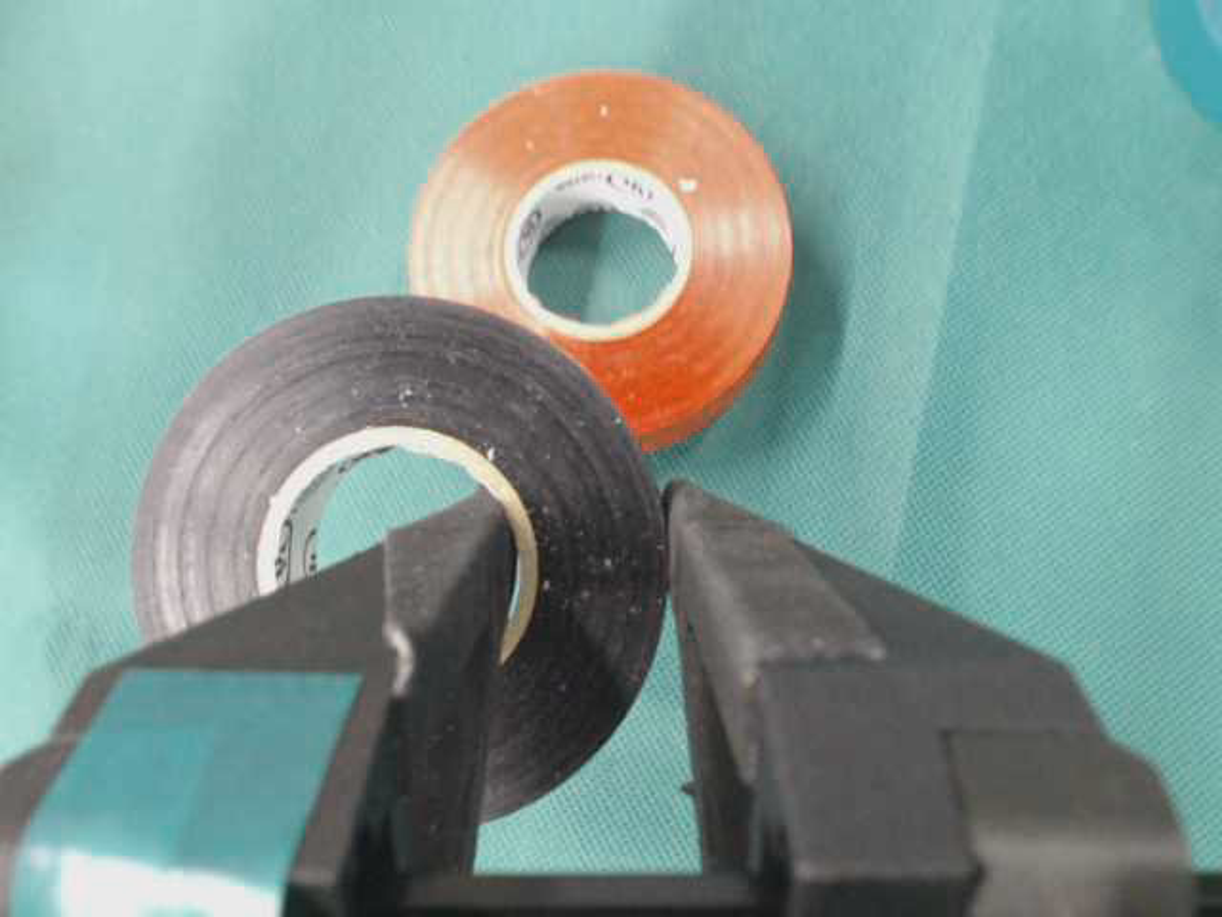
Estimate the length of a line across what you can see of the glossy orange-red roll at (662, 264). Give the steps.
Physical span ≈ 7.2 cm
Edge pixels: (464, 130), (771, 337)
Span in pixels = √((771 - 464)² + (337 - 130)²) = 370 px
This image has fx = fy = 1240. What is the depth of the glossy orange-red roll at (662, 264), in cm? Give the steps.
Distance from the camera = focal length · physical span / span in pixels = 1240 · 7.2 / 370 = 24.1 cm
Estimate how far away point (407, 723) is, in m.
0.092
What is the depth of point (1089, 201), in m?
0.253
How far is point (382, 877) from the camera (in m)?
0.086
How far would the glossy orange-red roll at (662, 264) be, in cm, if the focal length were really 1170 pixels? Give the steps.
Distance from the camera = focal length · physical span / span in pixels = 1170 · 7.2 / 370 = 22.8 cm
